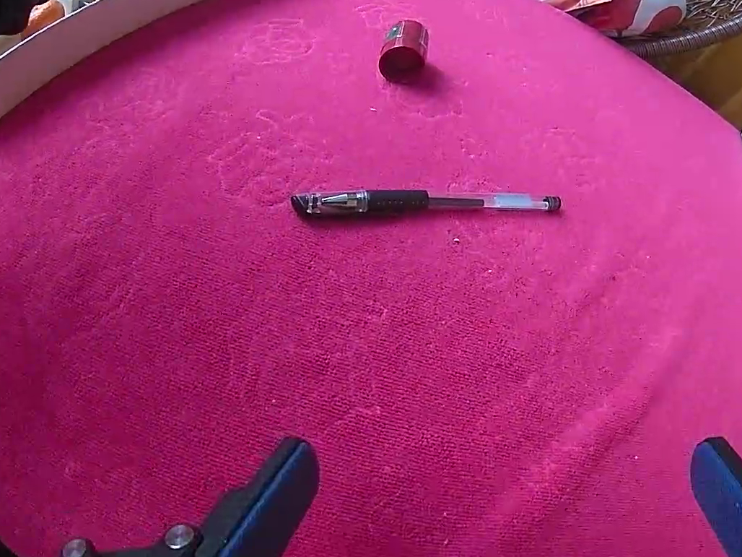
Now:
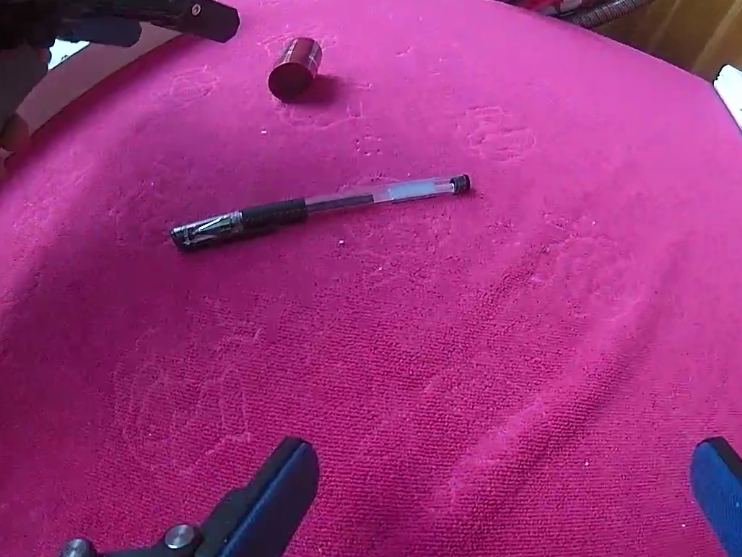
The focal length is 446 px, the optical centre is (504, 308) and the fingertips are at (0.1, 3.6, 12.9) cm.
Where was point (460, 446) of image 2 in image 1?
[551, 433]
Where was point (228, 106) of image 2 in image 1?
[331, 71]
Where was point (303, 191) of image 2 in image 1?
[419, 181]
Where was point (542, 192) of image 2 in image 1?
[611, 222]
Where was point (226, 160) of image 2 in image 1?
[336, 130]
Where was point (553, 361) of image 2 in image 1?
[618, 372]
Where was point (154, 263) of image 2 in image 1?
[269, 224]
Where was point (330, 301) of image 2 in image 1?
[449, 294]
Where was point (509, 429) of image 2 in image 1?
[587, 424]
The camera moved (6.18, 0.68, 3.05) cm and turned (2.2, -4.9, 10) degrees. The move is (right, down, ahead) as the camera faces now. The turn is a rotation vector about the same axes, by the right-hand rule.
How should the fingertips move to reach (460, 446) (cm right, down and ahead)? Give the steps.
In image 1: (551, 433)
Lens distortion: small
Corrected for the turn = (551, 433) rotated by (-2.2, 4.9, -10) degrees = (614, 440)
Parallax in x = 614 - 460 = 154 px
Pixels from centre = 614 - 504 = 110 px
Depth = (focal length · move right - pixels from centre · move ahead) / parallax = (446 · 6.18 - 110 · 3.05) / 154 = (2756.28 - 335.5) / 154 = 2420.78 / 154 = 15.7 cm
Right of the camera ≈ -1.6 cm
Down from the camera ≈ 5.0 cm
Offset = (right, down, depth) - fingertips = (-1.6, 5.0, 15.7) - (0.1, 3.6, 12.9) = (-1.7, 1.4, 2.8) cm
Between the fingers? no
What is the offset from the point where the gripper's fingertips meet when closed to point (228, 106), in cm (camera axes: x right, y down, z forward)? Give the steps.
In image 1: (331, 71)
Lens distortion: too large to triangulate
Depth ≈ 21.3 cm
Right of the camera ≈ -16.9 cm
Down from the camera ≈ -12.3 cm
Offset = (right, down, depth) - fingertips = (-16.9, -12.3, 21.3) - (0.1, 3.6, 12.9) = (-17.0, -15.9, 8.4) cm
Between the fingers? no
